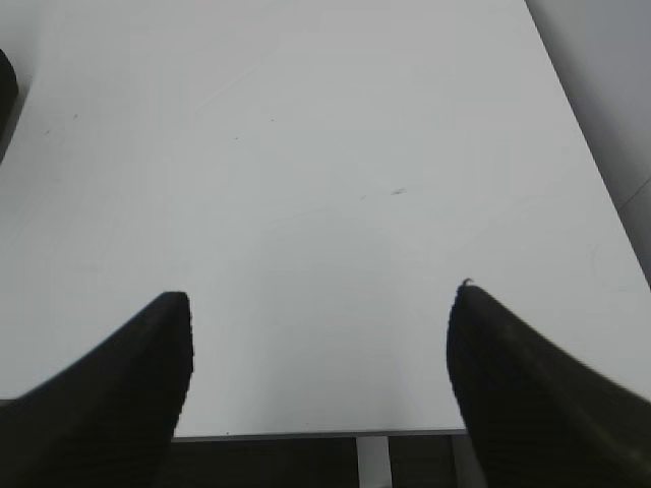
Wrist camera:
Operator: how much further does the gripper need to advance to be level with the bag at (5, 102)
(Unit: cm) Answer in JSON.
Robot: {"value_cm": 31.7}
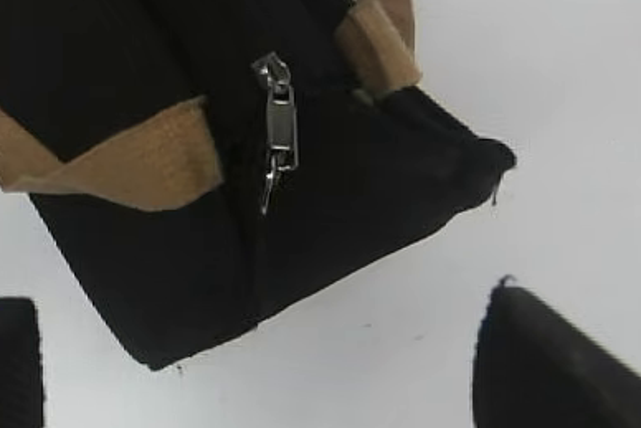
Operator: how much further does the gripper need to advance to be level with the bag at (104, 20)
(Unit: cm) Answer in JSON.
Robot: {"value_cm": 14.7}
